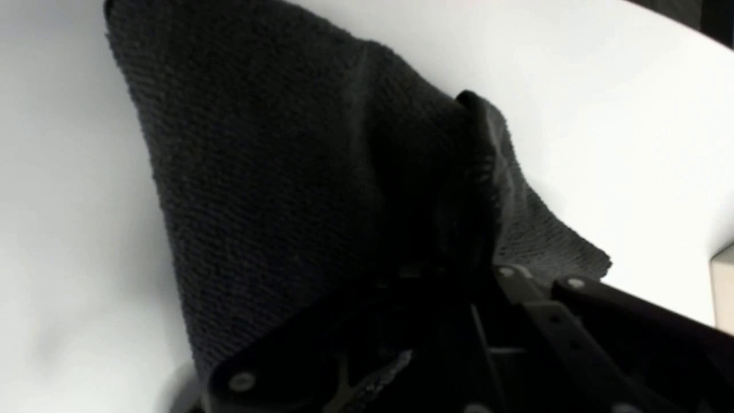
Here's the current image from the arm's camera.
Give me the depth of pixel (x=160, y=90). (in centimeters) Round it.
12 cm.
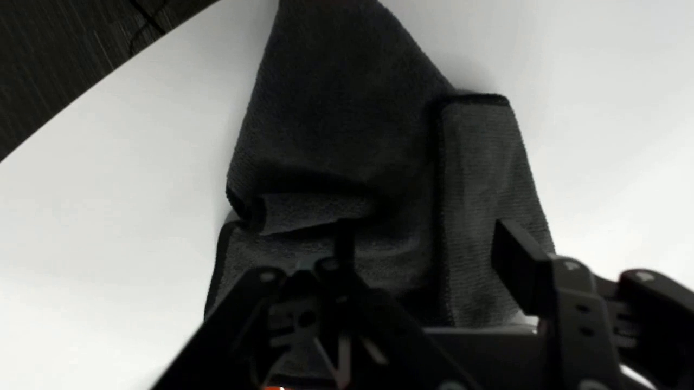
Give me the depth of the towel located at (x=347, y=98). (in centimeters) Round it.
19 cm.
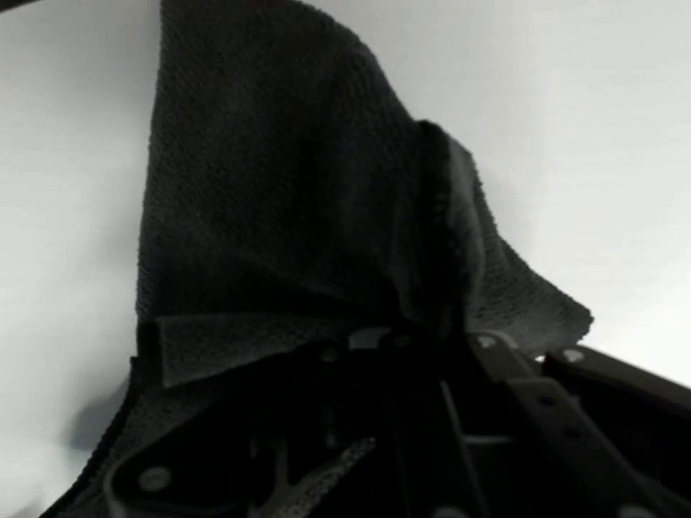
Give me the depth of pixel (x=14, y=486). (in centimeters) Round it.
21 cm.
